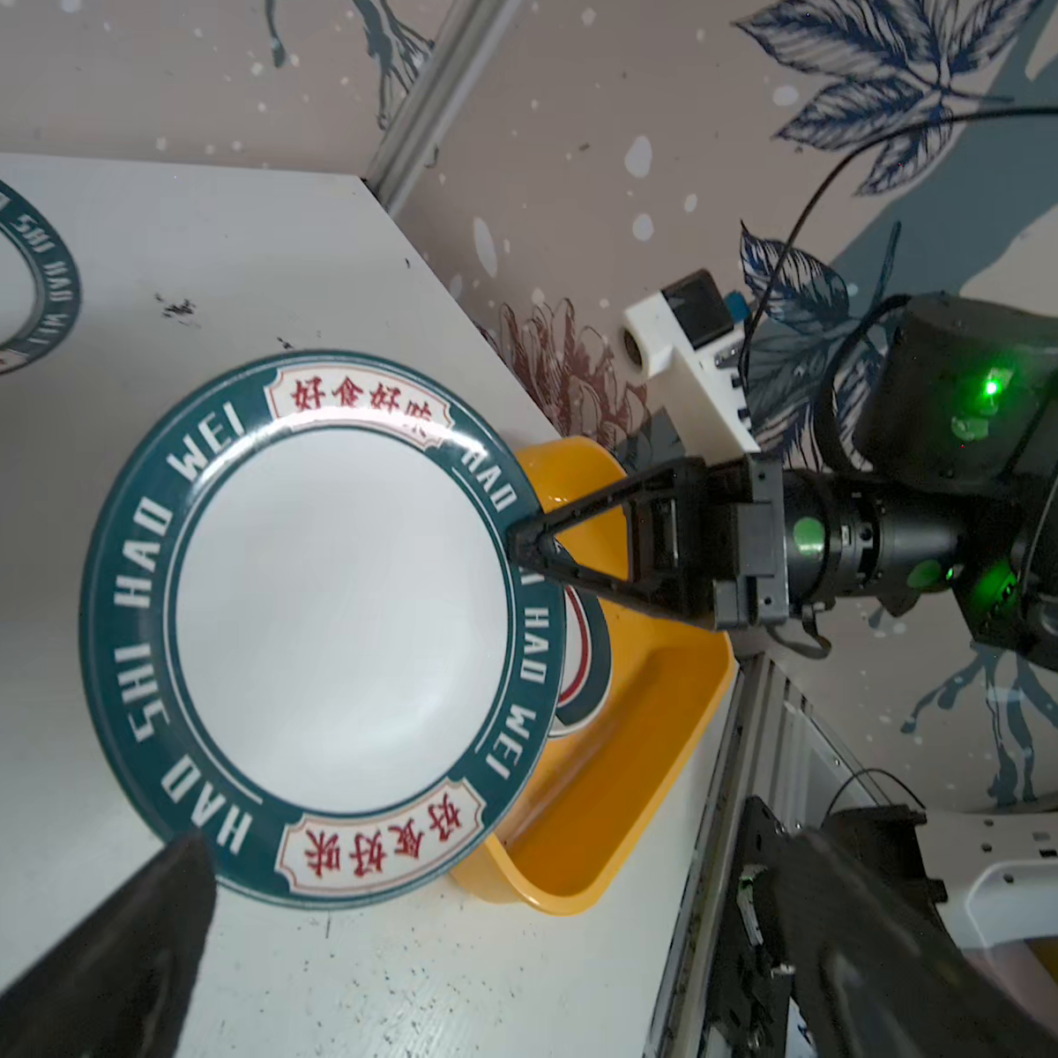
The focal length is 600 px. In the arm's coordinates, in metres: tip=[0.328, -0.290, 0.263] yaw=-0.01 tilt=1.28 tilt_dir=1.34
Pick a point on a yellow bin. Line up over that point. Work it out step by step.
Yellow bin: pixel (555, 853)
Spot straight below the gripper: (131, 1011)
Gap right in the image ≈ 0.208 m
Gap up in the image ≈ 0.079 m
Image right, in the arm's axes = (cos(yaw), sin(yaw)) = (cos(-0.01), sin(-0.01)) = (1.000, -0.010)
Image up, in the arm's axes = (-sin(yaw), cos(yaw)) = (0.010, 1.000)
Move = gap right × image right + gap up × image up = 0.208 × (1.000, -0.010) + 0.079 × (0.010, 1.000) = (0.209, 0.077) m
Target = tip + move = (0.328, -0.290) + (0.209, 0.077) = (0.537, -0.213) m
Distance to move = √(0.209² + 0.077²) = 0.223 m
Already lined up (within 0.02 m)? 0.223 ≥ 0.02, so no
